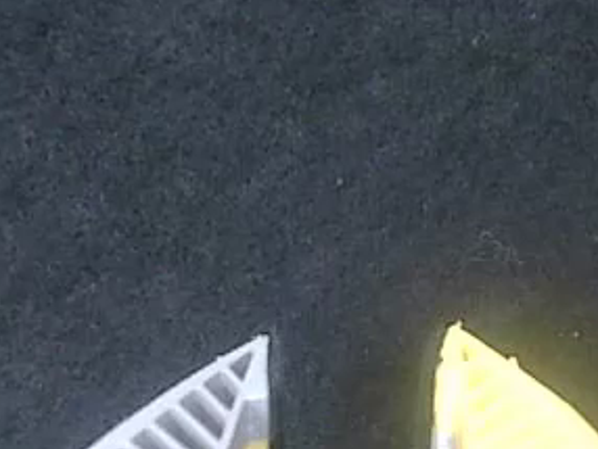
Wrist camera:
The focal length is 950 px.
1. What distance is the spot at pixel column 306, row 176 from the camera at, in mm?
about 175 mm
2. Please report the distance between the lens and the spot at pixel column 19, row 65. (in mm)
about 174 mm
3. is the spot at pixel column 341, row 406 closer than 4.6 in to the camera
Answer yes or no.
no
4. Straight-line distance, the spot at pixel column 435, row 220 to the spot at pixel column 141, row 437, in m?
about 0.082 m
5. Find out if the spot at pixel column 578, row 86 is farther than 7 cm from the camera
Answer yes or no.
yes
